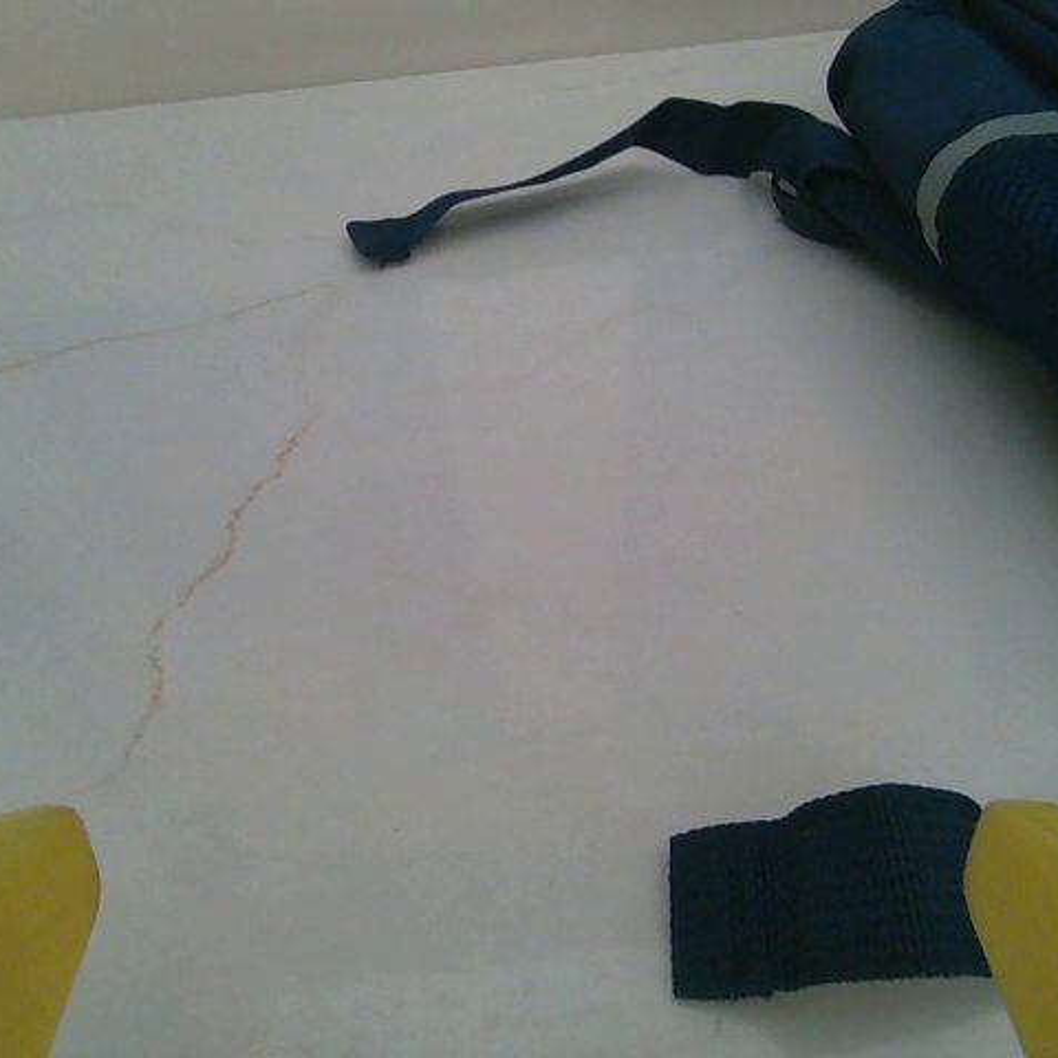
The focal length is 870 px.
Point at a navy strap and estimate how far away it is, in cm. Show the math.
Pixel: (838, 891)
Opposite edges: (817, 800), (834, 982)
Size in the image = √((834 − 817)² + (982 − 800)²) = 183 px
Actual size ≈ 2.7 cm
Depth = focal length × actual size ÷ size in the image = 870 × 2.7 ÷ 183 = 12.8 cm
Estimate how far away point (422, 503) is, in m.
0.21
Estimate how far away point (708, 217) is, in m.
0.28
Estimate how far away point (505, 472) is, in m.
0.21
